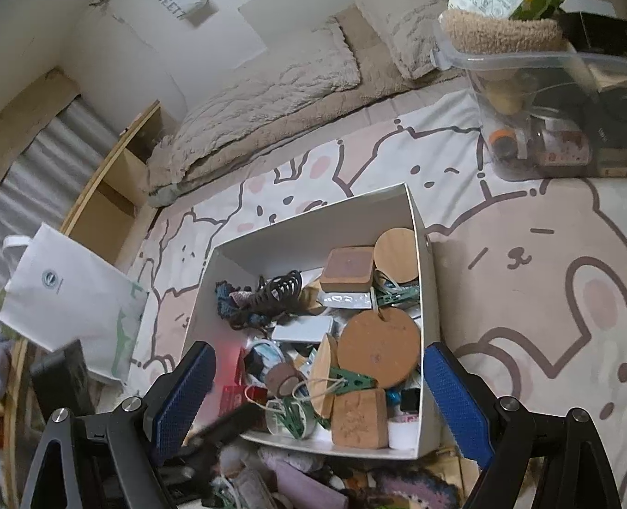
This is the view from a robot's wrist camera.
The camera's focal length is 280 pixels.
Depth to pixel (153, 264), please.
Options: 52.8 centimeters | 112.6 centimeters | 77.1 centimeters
77.1 centimeters
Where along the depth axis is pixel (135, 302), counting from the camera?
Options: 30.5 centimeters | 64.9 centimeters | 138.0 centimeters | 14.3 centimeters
64.9 centimeters
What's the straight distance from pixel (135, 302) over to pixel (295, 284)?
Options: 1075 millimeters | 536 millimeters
536 millimeters
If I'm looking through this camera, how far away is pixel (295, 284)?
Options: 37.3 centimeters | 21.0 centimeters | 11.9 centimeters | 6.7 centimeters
37.3 centimeters
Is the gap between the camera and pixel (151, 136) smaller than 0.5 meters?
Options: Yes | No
No
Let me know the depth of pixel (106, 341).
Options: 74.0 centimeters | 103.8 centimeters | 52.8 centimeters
52.8 centimeters
